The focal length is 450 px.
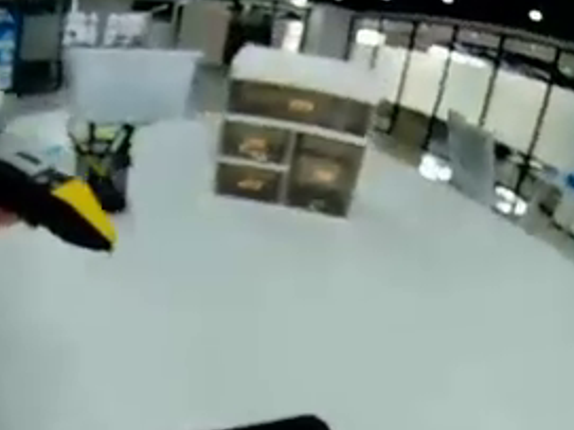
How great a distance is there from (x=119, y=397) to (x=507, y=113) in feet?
18.980

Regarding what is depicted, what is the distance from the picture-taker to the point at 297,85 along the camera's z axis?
66.7 centimetres

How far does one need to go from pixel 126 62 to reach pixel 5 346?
103.2 cm

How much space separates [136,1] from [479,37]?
459.6 cm

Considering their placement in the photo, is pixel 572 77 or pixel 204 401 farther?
pixel 572 77

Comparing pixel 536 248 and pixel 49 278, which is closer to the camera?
pixel 49 278

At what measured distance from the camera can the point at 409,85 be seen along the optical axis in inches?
242.17

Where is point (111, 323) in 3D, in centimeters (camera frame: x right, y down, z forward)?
(-16.4, 9.5, 38.6)

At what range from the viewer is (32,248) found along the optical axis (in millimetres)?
494

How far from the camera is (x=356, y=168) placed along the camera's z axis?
71.4 cm

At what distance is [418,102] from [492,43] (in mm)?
1399

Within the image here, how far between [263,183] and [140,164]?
0.302 m

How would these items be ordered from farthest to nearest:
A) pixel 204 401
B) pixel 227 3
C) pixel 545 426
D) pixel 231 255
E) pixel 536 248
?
pixel 227 3
pixel 536 248
pixel 231 255
pixel 545 426
pixel 204 401

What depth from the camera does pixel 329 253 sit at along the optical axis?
2.005ft

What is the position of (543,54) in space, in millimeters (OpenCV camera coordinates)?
(3050, -2169, 4634)

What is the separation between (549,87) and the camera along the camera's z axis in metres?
4.633

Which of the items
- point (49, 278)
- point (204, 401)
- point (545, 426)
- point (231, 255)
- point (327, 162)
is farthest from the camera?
point (327, 162)

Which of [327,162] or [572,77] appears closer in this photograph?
[327,162]

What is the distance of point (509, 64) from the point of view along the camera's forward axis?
16.421 feet

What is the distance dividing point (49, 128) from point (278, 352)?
3.457 feet

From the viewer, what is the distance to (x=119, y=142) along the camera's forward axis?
24.56 inches

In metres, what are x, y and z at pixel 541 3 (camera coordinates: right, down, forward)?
(2.845, -2.658, 4.202)

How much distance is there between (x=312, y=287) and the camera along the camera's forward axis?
51.4cm
